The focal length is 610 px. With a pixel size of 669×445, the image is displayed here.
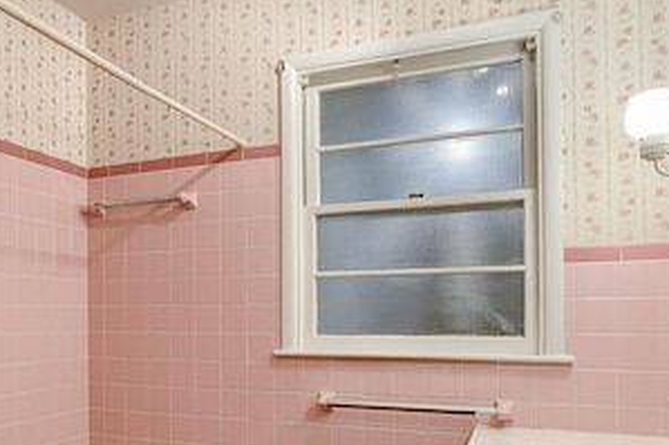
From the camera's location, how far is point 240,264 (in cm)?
240

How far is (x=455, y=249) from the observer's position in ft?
7.74

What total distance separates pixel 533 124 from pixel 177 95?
4.47 ft

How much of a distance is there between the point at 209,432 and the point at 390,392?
0.74 metres

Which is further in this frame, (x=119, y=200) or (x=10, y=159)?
(x=119, y=200)

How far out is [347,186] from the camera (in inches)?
98.0

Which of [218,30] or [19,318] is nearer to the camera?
[19,318]

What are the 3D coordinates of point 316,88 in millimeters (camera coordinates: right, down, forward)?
(-98, -511, 2532)

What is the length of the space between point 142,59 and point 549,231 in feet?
5.77

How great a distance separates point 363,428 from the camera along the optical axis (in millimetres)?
2212

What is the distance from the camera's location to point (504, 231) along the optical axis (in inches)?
91.6

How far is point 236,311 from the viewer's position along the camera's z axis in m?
2.37

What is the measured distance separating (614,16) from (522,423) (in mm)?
1327

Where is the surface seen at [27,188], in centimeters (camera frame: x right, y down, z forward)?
(-120, -14, 223)

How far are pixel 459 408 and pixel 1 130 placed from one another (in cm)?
194

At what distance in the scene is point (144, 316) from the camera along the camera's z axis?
8.03ft

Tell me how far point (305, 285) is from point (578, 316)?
924mm

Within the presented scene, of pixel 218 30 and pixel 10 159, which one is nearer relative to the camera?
pixel 10 159

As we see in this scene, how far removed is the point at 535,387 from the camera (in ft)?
6.99

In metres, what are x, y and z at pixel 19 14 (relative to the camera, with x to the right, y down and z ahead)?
(-0.72, -0.48, 1.35)

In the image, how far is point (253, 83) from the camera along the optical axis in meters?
2.51
